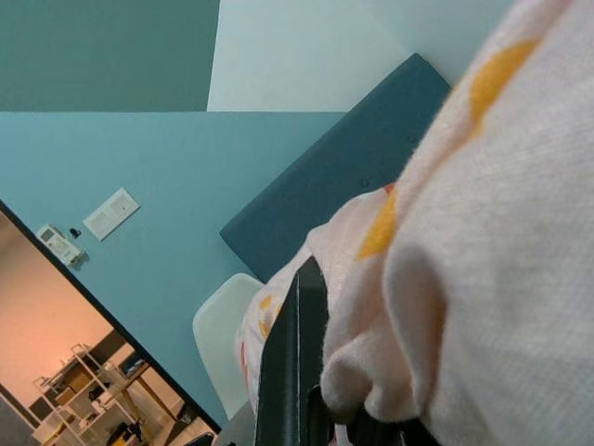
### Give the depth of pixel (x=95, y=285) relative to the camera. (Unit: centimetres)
Maybe 107.3 centimetres.

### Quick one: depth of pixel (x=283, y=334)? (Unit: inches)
Roughly 3.2 inches.

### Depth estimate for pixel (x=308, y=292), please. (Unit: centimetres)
Somewhere near 9.1 centimetres.

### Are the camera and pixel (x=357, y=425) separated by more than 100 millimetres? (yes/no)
no

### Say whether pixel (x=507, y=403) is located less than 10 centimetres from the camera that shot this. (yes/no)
yes

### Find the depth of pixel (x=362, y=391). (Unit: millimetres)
I'd estimate 64 millimetres.

